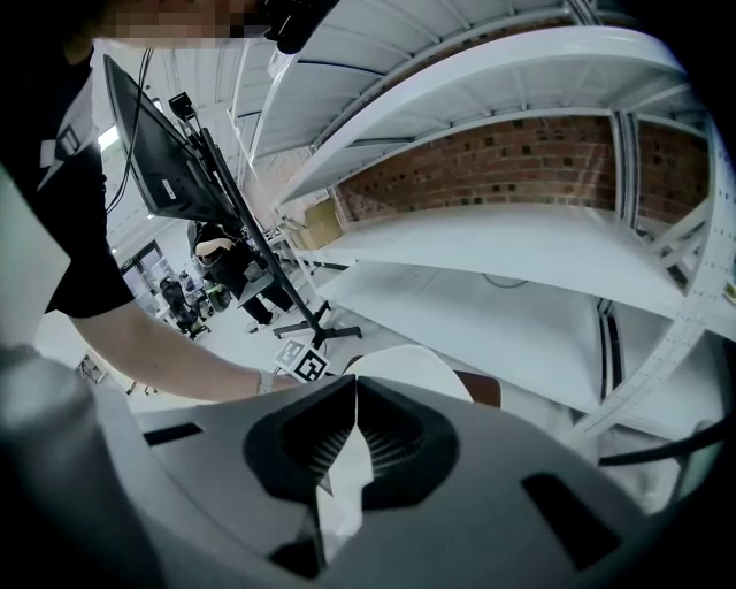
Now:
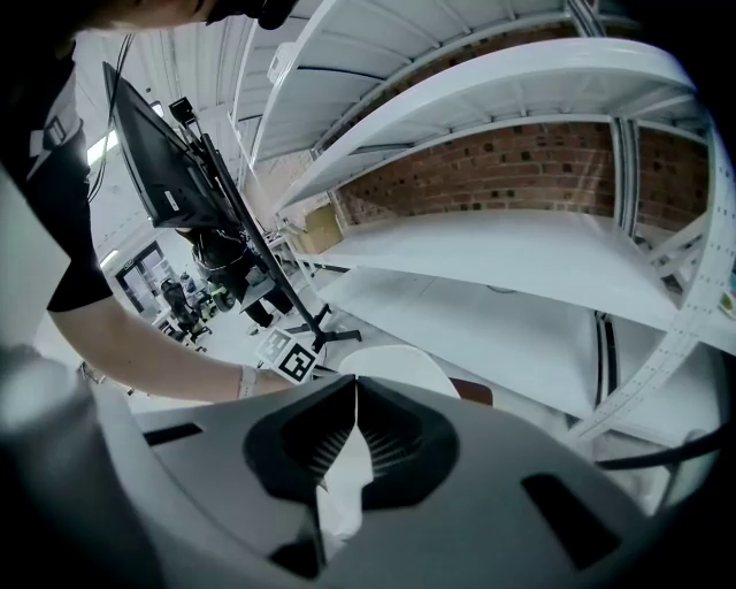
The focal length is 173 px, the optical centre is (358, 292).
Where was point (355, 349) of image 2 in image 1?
[358, 348]
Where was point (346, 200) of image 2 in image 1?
[346, 197]
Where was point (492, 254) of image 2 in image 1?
[496, 245]
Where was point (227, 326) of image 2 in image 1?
[225, 324]
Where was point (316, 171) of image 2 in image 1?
[315, 165]
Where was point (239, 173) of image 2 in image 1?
[239, 171]
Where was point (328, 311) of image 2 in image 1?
[327, 308]
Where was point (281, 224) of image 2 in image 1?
[280, 221]
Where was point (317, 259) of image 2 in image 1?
[317, 255]
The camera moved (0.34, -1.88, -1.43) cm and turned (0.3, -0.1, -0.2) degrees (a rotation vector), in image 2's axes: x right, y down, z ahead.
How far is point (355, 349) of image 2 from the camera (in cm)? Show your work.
Match in image 1: (358, 348)
Lens distortion: small
Corrected for the turn = (358, 348) rotated by (-0.3, 0.1, 0.2) degrees = (358, 349)
Parallax in x = 358 - 355 = 3 px, too small to triangulate
Depth ~ 110.4 cm
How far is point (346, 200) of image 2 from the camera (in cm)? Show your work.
Match in image 1: (346, 197)
Lens distortion: too large to triangulate
Depth ~ 153.0 cm
